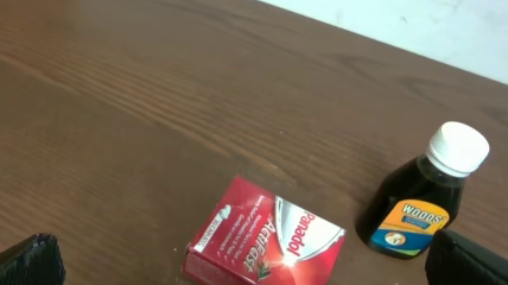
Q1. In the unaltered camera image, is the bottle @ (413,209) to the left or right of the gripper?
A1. Right.

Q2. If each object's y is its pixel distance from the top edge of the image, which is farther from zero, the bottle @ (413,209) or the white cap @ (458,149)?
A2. The bottle.

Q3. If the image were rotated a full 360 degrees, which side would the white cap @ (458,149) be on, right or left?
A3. Right.

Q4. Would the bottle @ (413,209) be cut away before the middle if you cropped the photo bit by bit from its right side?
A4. Yes.

